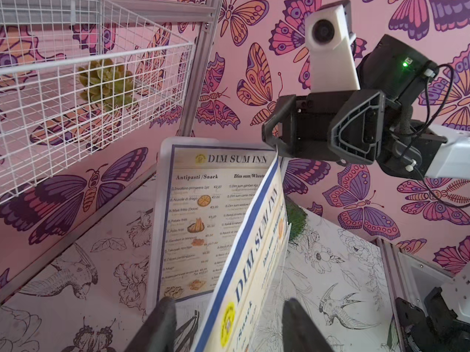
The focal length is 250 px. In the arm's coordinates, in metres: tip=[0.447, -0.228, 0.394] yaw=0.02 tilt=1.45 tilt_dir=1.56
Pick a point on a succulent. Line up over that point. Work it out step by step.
Succulent: at (106, 80)
Where the gripper would land: (212, 351)
Offset right in the picture ≈ -0.143 m
Offset up in the picture ≈ 0.242 m
Picture right, in the arm's axes = (cos(yaw), sin(yaw)) = (cos(0.02), sin(0.02)) = (1.000, 0.020)
Picture up, in the arm's axes = (-sin(yaw), cos(yaw)) = (-0.020, 1.000)
Move = offset right × picture right + offset up × picture up = -0.143 × (1.000, 0.020) + 0.242 × (-0.020, 1.000) = (-0.148, 0.239) m
Goal = tip + move = (0.447, -0.228) + (-0.148, 0.239) = (0.299, 0.011) m
Length of the move = √((-0.148)² + 0.239²) = 0.281 m
Lined up before the move (within 0.02 m)? 0.281 ≥ 0.02, so no
